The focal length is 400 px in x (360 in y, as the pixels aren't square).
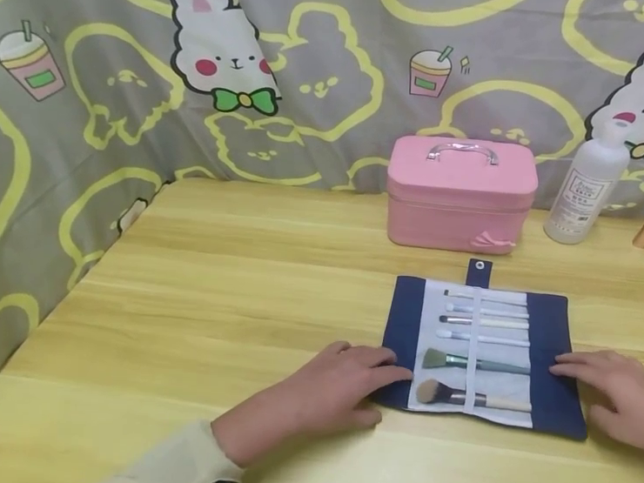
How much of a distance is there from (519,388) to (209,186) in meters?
0.598

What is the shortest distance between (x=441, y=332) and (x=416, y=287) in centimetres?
8.0

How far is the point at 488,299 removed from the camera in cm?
50.8

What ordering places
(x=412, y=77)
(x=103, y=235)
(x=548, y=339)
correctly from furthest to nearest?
(x=103, y=235)
(x=412, y=77)
(x=548, y=339)

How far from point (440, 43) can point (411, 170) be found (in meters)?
0.173

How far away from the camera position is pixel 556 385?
1.363 ft

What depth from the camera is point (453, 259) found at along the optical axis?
559 mm

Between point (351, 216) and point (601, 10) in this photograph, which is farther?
point (351, 216)

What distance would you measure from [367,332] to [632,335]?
12.87 inches

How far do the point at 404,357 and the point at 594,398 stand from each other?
20.3 cm

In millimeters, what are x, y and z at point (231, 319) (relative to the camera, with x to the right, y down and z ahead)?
(-111, 109, 544)

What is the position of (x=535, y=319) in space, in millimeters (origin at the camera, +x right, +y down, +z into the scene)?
(268, 110, 478)

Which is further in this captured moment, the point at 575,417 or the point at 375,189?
the point at 375,189

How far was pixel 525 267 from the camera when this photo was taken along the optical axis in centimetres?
54.8

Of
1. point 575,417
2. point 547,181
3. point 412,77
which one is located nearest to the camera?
point 575,417

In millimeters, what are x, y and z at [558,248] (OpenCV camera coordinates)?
(356, 13, 564)

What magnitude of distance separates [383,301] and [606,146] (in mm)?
358

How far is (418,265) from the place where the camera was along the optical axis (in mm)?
562

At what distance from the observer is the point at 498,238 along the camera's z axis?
1.747 ft

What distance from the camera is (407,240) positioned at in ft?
1.925

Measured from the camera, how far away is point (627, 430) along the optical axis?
0.324 metres

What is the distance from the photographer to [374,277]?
56.2 cm
